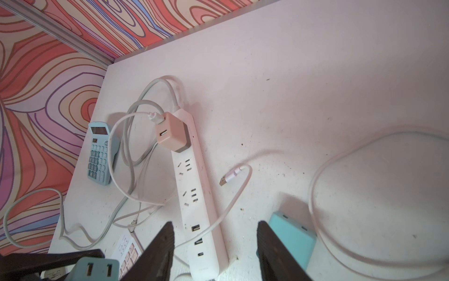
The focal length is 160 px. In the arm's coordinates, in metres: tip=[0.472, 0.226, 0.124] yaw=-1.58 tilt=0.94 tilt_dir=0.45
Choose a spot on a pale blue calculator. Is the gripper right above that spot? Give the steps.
Pale blue calculator: pixel (99, 174)
Spot straight below the gripper: (266, 216)
Gap right in the image ≈ -0.408 m
Gap up in the image ≈ 0.075 m
Image right, in the arm's axes = (cos(yaw), sin(yaw)) = (cos(-1.58), sin(-1.58)) = (-0.009, -1.000)
Image up, in the arm's axes = (-sin(yaw), cos(yaw)) = (1.000, -0.009)
Move = gap right × image right + gap up × image up = -0.408 × (-0.009, -1.000) + 0.075 × (1.000, -0.009) = (0.079, 0.407) m
New position = tip + move = (0.472, 0.226) + (0.079, 0.407) = (0.551, 0.633) m
Length of the move = √(0.079² + 0.407²) = 0.415 m
Lined up (within 0.02 m)? 0.415 ≥ 0.02, so no
